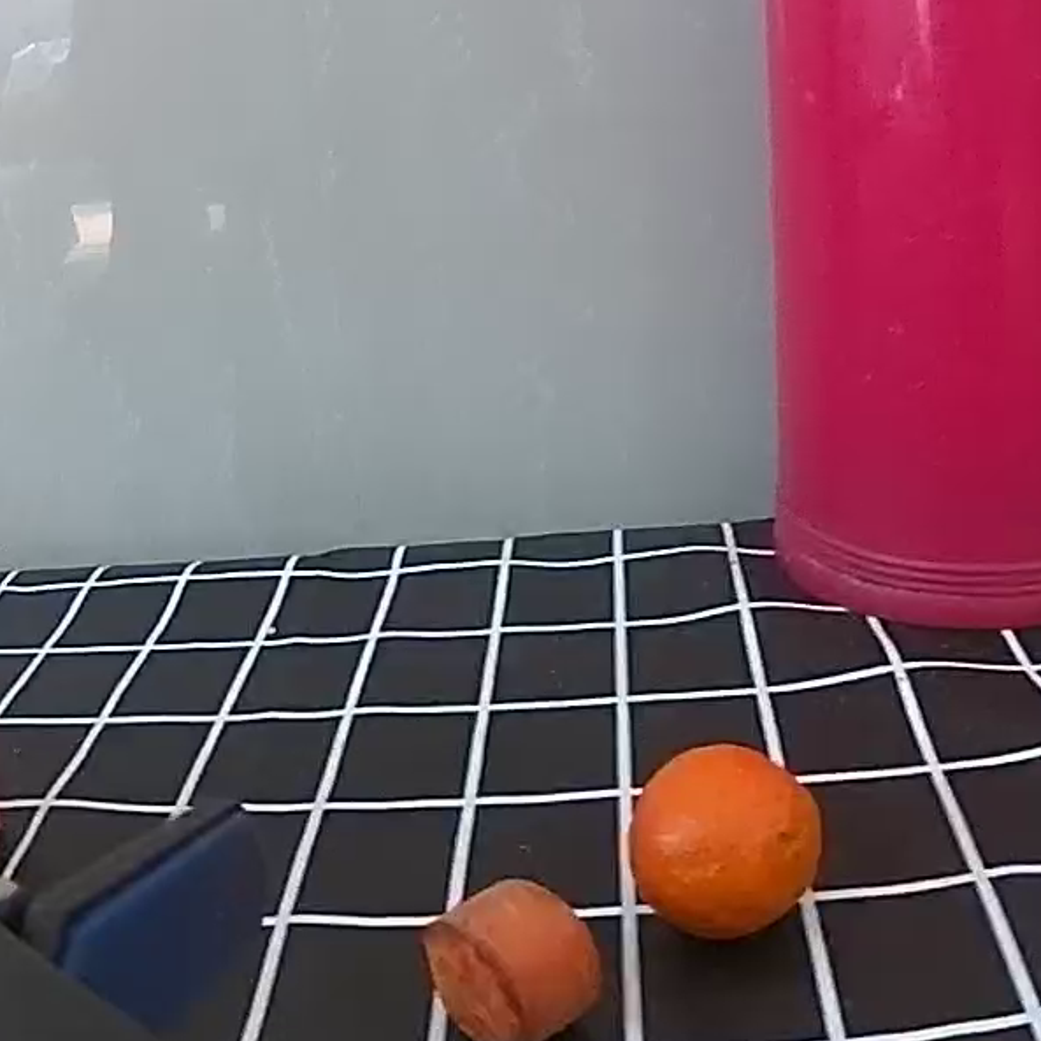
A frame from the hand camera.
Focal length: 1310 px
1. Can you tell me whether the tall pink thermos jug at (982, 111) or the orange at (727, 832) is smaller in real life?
The orange.
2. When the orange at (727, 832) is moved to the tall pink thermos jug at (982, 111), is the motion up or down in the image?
Up.
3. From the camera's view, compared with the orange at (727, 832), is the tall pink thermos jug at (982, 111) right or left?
Right.
